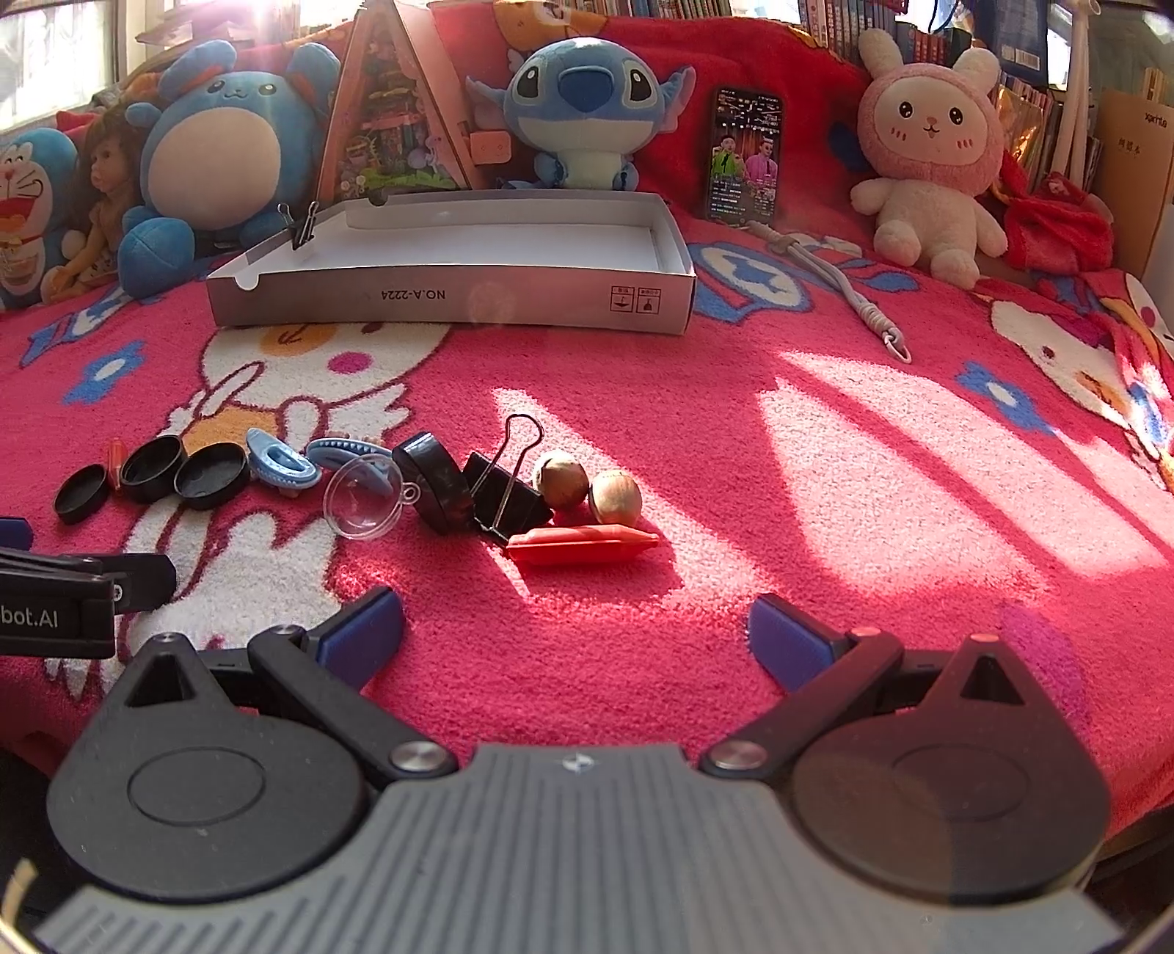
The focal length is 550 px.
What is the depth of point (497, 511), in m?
0.17
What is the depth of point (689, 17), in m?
0.47
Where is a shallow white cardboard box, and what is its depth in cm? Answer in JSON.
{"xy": [544, 236], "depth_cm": 42.5}
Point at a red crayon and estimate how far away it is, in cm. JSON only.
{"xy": [613, 541], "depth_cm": 16.2}
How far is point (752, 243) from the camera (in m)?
0.46
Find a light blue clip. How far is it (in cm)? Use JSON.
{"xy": [275, 461], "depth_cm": 18.1}
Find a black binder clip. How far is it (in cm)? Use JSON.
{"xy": [507, 508], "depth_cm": 17.4}
